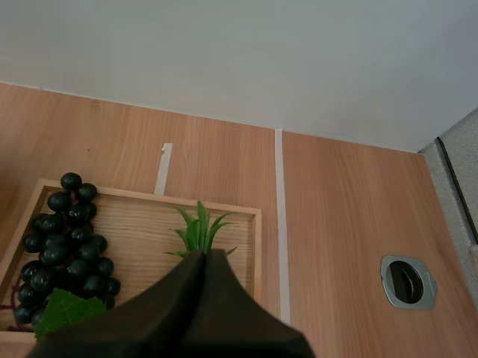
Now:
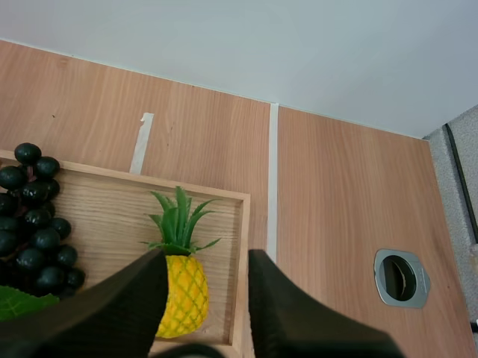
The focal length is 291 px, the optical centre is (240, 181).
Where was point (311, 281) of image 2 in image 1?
[321, 286]
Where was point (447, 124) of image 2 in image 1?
[438, 138]
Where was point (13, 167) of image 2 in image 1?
[61, 192]
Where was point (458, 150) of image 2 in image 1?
[451, 160]
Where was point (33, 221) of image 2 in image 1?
[77, 237]
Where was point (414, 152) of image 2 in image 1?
[411, 165]
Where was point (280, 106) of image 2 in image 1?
[283, 131]
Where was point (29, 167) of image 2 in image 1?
[72, 193]
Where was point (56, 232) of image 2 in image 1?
[96, 246]
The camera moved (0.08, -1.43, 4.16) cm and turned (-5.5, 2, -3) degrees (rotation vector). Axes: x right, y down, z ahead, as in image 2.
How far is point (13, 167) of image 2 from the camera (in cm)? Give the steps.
In image 1: (61, 192)
Lens distortion: small
With the camera's turn undone = (61, 192) rotated by (5.5, -2, 3) degrees = (47, 154)
Parallax in x = 47 - 13 = 34 px
Pixels from centre = 47 - 240 = -193 px
Depth = (focal length * move right - pixels from centre * move ahead) / parallax = (291 * 0.08 - (-193) * 4.16) / 34 = (23.28 - (-802.88)) / 34 = 826.16 / 34 = 24.3 cm
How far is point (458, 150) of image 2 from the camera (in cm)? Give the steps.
In image 1: (451, 160)
Lens distortion: small
With the camera's turn undone = (451, 160) rotated by (5.5, -2, 3) degrees = (439, 143)
Parallax in x = 439 - 458 = -19 px
Pixels from centre = 439 - 240 = 199 px
Depth = (focal length * move right - pixels from centre * move ahead) / parallax = (291 * 0.08 - 199 * 4.16) / (-19) = (23.28 - 827.84) / (-19) = -804.56 / (-19) = 42.3 cm
